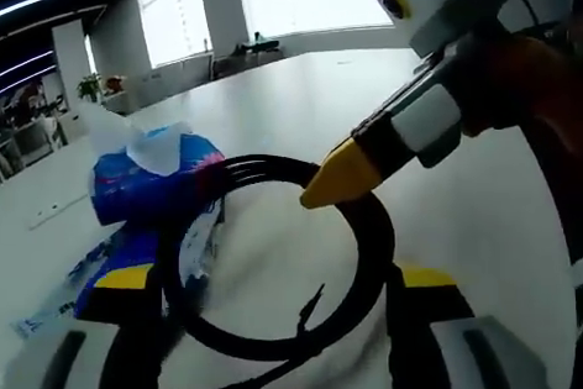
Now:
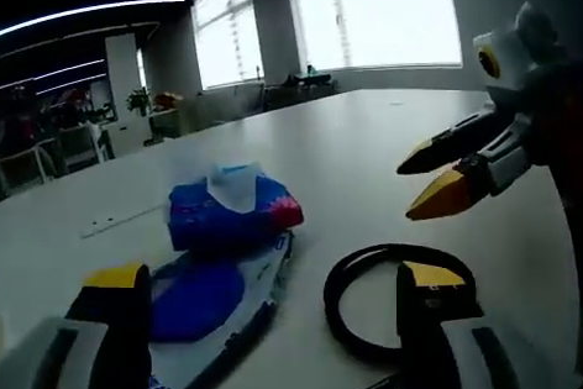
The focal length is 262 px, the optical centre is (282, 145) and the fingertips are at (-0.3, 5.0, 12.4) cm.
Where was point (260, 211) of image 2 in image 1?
[184, 171]
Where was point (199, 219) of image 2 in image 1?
[123, 188]
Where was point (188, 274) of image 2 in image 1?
[120, 251]
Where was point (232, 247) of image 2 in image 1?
[161, 216]
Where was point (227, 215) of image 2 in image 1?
[152, 180]
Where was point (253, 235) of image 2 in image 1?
[181, 199]
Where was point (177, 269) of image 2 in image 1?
[111, 248]
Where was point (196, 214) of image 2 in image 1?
[121, 183]
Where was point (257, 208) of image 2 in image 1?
[181, 168]
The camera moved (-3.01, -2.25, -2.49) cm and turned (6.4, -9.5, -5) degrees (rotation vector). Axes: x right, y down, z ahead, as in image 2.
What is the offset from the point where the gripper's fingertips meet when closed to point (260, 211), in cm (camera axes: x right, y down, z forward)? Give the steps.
In image 1: (184, 171)
Lens distortion: too large to triangulate
Depth by eye ≈ 25.2 cm
Right of the camera ≈ -2.2 cm
Down from the camera ≈ 6.6 cm
Offset = (right, down, depth) - fingertips = (-2.2, 6.6, 25.2) - (-0.3, 5.0, 12.4) = (-1.9, 1.6, 12.8) cm
Is that point where the fingertips would close? no
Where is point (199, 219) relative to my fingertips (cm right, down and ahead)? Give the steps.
In image 1: (123, 188)
Lens distortion: too large to triangulate
Depth by eye ≈ 23.7 cm
Right of the camera ≈ -8.0 cm
Down from the camera ≈ 7.1 cm
Offset = (right, down, depth) - fingertips = (-8.0, 7.1, 23.7) - (-0.3, 5.0, 12.4) = (-7.7, 2.1, 11.3) cm
Is that point where the fingertips would close? no
